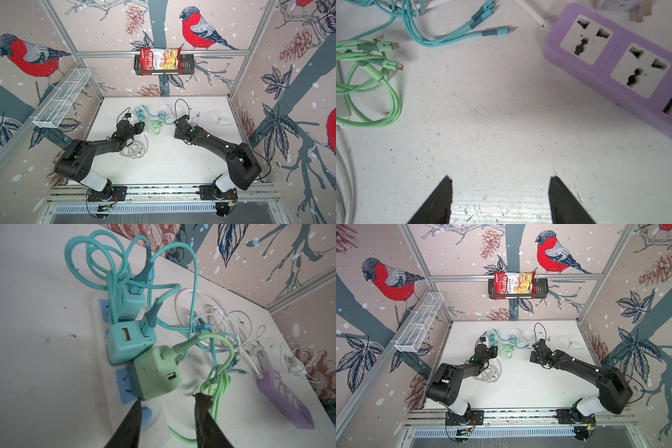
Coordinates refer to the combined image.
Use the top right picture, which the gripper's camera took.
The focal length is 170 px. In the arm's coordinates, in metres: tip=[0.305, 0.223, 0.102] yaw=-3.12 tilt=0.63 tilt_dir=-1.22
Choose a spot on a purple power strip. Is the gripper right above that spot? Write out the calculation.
Purple power strip: pixel (650, 78)
Where the gripper would land: (518, 149)
Gap right in the image: about 0.113 m
Gap up in the image: about 0.065 m
Image right, in the arm's axes = (cos(yaw), sin(yaw)) = (cos(-3.12), sin(-3.12)) = (-1.000, -0.022)
Image up, in the arm's axes = (-sin(yaw), cos(yaw)) = (0.022, -1.000)
Move = gap right * image right + gap up * image up = 0.113 * (-1.000, -0.022) + 0.065 * (0.022, -1.000) = (-0.112, -0.067) m
Target = tip + move = (0.305, 0.223) + (-0.112, -0.067) = (0.193, 0.156) m
Distance to move = sqrt((-0.112)^2 + (-0.067)^2) = 0.131 m
Lined up (within 0.02 m)? 0.131 >= 0.02, so no
